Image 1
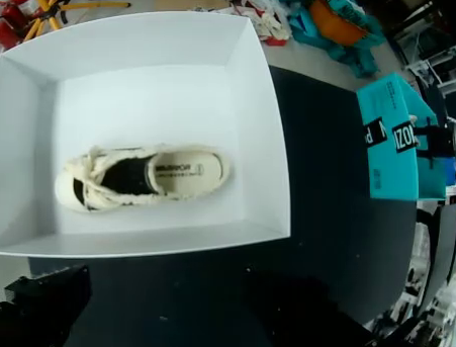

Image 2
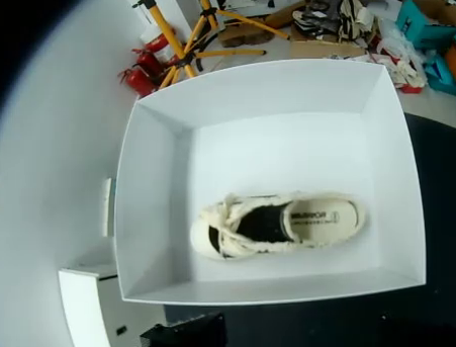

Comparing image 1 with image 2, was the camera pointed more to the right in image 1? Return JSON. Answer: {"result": "yes"}
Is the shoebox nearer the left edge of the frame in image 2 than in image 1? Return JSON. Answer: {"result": "no"}
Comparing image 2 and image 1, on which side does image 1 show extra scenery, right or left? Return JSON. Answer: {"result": "right"}
